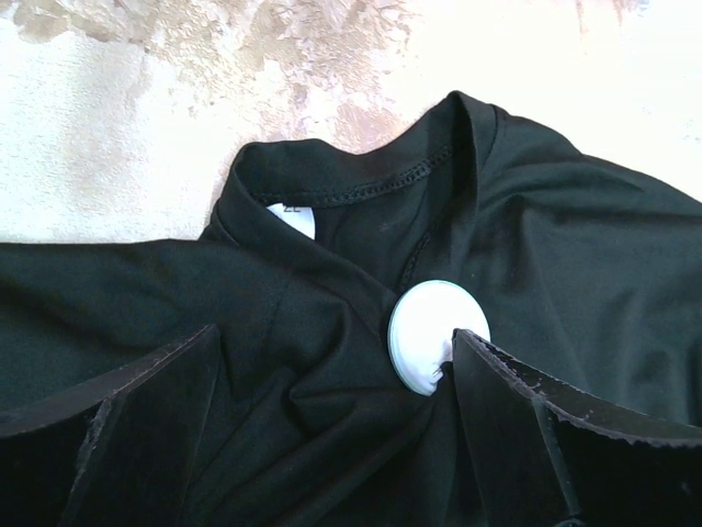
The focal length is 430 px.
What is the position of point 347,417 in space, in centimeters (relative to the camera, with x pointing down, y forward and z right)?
(4.7, 13.4, -0.3)

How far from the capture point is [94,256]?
14.6 centimetres

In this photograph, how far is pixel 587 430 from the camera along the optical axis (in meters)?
0.066

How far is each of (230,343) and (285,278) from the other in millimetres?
28

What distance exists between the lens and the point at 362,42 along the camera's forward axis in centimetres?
19.9

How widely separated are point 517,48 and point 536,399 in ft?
0.641

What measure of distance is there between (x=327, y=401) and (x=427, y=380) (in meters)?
0.034

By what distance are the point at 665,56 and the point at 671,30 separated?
0.069ft

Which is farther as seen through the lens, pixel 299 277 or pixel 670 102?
pixel 670 102

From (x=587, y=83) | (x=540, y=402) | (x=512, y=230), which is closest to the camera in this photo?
(x=540, y=402)

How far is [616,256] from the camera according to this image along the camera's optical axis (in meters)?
0.187

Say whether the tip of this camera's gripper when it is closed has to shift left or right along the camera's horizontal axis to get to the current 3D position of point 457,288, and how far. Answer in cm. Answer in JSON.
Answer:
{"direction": "right", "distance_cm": 4.5}

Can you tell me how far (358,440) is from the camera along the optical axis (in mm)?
134

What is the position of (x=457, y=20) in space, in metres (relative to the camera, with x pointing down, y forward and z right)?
(-0.124, 0.213, 0.050)

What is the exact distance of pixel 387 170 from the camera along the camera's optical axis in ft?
0.577

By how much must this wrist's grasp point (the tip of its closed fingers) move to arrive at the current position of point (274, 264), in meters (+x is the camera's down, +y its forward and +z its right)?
(-0.025, 0.000, -0.021)

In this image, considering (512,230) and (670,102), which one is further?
(670,102)

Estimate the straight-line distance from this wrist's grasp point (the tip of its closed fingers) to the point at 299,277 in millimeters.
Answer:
24

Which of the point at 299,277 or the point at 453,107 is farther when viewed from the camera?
the point at 453,107

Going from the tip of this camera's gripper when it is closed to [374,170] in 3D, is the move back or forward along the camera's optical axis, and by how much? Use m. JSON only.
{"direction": "forward", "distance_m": 0.025}

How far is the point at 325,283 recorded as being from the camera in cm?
15.2

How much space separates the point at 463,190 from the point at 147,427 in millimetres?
141

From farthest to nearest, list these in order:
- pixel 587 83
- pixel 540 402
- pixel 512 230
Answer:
pixel 587 83 > pixel 512 230 > pixel 540 402

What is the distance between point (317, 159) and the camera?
165 millimetres

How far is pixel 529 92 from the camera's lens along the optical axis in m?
0.211

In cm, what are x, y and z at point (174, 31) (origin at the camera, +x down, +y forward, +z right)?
(-10.1, 18.1, -7.8)

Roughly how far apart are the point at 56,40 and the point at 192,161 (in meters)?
0.074
